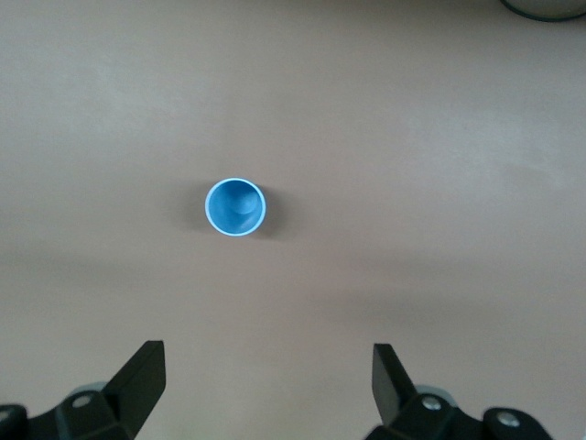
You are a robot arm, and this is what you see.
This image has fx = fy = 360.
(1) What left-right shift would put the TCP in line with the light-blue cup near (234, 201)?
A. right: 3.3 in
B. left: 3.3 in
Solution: B
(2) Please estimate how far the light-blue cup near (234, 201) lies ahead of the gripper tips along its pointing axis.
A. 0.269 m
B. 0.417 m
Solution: B
